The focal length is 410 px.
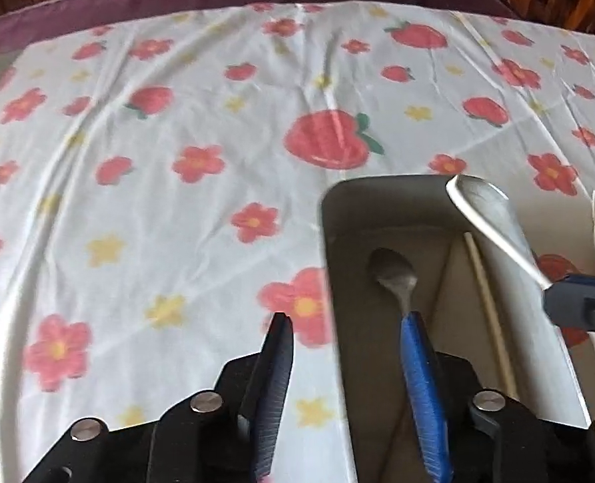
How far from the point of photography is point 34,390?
0.719 ft

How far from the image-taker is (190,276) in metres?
0.269

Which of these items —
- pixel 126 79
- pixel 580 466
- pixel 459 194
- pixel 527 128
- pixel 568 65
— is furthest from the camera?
pixel 568 65

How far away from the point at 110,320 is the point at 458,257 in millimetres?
242

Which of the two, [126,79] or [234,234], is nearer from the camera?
[234,234]

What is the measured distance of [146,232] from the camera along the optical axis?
11.45 inches

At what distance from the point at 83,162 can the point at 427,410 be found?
0.358 metres

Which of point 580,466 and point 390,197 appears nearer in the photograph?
point 580,466

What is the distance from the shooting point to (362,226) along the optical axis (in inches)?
10.89

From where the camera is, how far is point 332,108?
1.218ft

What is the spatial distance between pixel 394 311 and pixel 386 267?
32 mm

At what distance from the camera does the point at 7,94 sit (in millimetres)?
422

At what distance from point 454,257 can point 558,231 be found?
10.4 cm

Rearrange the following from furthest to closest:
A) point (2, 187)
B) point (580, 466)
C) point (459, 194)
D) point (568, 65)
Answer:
point (568, 65), point (2, 187), point (459, 194), point (580, 466)

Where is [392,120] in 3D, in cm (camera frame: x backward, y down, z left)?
(-36.0, -11.1, -8.6)

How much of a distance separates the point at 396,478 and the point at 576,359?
14.6 cm

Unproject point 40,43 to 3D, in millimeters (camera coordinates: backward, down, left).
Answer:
(-503, -302, 421)

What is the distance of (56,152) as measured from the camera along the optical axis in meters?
0.347

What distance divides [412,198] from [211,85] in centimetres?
25.2

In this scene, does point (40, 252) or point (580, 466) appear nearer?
point (580, 466)

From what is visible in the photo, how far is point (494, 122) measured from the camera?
36.1cm

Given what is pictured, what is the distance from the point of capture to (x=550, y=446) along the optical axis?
0.063 meters

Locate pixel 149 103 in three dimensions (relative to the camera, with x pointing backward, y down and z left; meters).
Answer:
(-0.383, -0.137, 0.154)
